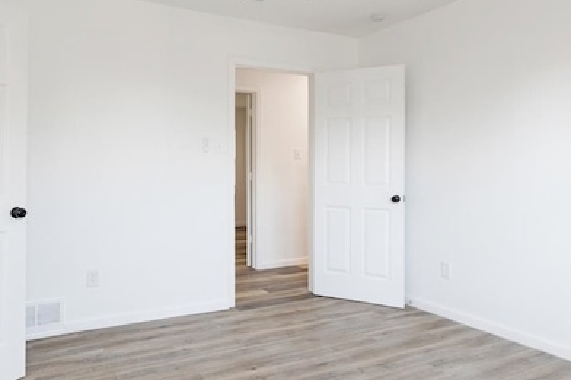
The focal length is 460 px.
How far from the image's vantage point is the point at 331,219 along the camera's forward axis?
4290 millimetres

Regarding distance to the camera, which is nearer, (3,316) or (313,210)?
(3,316)

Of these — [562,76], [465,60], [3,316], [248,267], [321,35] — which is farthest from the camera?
[248,267]

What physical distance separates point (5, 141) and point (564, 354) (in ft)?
11.7

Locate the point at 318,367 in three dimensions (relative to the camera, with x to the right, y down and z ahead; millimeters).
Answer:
(191, 1057, 2828)

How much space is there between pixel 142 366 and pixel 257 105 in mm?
3287

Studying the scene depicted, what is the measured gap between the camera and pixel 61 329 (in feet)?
10.7

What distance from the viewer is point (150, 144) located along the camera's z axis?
3.52 meters

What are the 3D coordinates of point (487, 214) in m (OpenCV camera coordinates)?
(1.48, 0.17, 3.46)

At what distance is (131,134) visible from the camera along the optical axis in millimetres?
3440

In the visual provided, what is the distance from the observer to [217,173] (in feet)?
12.6

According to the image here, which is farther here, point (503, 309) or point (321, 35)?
point (321, 35)

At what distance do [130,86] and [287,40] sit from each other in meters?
1.52

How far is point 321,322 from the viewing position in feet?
11.9

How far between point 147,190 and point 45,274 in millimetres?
914

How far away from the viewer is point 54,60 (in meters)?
3.12

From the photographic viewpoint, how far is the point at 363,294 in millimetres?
4152

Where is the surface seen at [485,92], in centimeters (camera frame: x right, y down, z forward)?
(147, -73, 342)

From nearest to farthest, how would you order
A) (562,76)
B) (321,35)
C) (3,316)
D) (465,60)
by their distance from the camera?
1. (3,316)
2. (562,76)
3. (465,60)
4. (321,35)

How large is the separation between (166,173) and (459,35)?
2.54m

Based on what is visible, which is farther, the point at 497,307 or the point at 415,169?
the point at 415,169

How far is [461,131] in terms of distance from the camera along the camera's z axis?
3626mm

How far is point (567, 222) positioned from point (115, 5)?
3447mm
